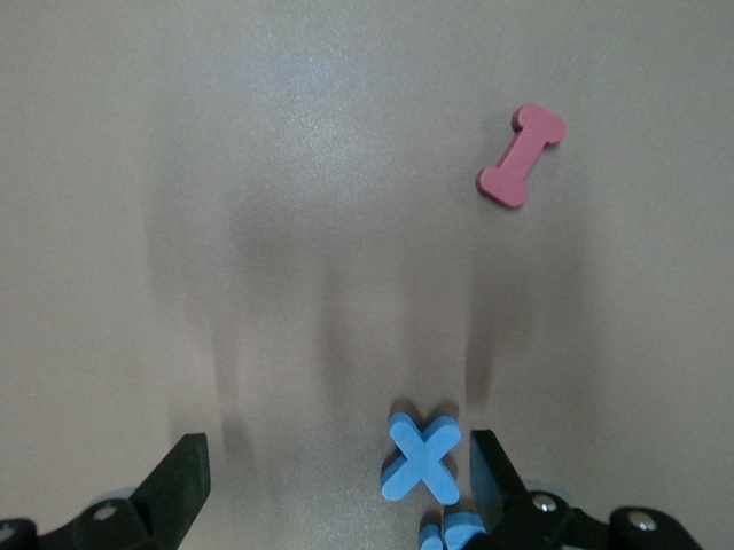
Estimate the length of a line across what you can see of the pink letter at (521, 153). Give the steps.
Actual span ≈ 3.4 cm
Opposite edges: (493, 200), (548, 110)
Span in pixels = √((548 - 493)² + (200 - 110)²) = 105 px
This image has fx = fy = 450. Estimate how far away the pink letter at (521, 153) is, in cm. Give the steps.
Distance from the camera = focal length × actual span / span in pixels = 450 × 3.4 / 105 = 14.6 cm
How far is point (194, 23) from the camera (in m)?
0.147
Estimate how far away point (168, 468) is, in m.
0.124
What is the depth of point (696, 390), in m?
0.161
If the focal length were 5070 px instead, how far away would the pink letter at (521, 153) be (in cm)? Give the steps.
Distance from the camera = focal length × actual span / span in pixels = 5070 × 3.4 / 105 = 164.2 cm
